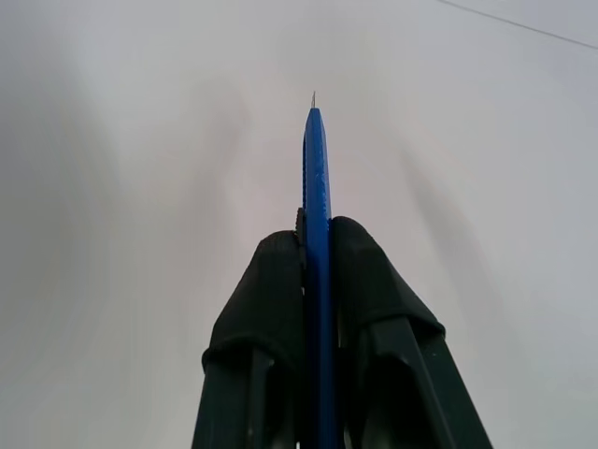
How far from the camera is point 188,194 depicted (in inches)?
6.59

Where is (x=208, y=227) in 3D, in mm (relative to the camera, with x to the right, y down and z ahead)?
(-37, 2, 161)

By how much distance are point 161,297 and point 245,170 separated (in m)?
0.070

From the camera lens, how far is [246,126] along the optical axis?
0.614ft

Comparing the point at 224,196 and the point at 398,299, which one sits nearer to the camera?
the point at 398,299

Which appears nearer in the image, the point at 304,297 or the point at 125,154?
the point at 304,297

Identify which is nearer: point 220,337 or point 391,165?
point 220,337

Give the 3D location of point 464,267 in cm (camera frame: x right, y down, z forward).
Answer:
(8.0, 2.0, 16.7)

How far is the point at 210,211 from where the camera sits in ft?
0.540

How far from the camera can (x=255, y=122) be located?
18.9 centimetres

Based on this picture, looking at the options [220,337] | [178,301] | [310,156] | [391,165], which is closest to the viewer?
[220,337]

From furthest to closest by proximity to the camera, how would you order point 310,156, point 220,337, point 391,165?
point 391,165, point 310,156, point 220,337

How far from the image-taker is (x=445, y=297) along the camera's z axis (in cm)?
16.0

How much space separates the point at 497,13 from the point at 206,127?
232mm

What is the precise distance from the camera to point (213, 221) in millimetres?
163

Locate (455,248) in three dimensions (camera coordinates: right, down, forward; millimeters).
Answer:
(78, 12, 172)

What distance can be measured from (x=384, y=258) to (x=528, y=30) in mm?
282

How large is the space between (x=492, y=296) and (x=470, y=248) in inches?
0.95

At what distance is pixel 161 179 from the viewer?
0.169m

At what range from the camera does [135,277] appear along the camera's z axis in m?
0.148

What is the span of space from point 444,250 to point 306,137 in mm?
99

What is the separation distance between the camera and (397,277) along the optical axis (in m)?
0.067

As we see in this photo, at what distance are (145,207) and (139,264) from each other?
2.7cm
